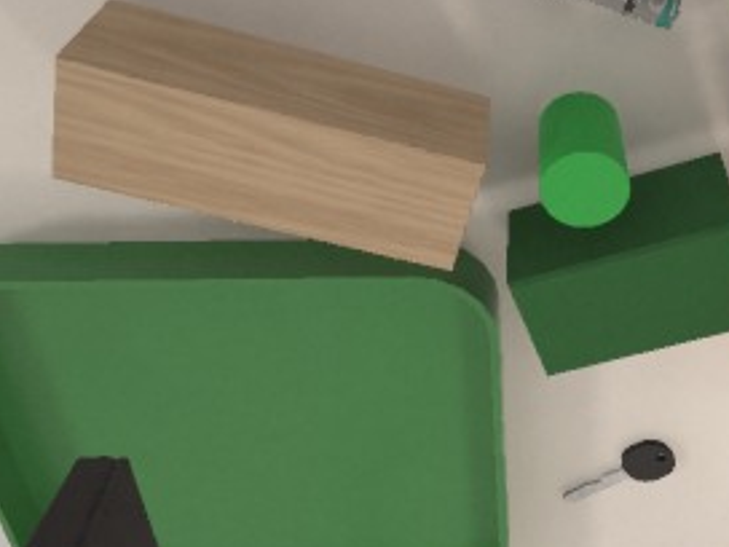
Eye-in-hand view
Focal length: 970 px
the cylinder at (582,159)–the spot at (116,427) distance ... 22.7cm
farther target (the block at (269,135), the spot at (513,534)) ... the spot at (513,534)
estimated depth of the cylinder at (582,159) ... 26.1cm
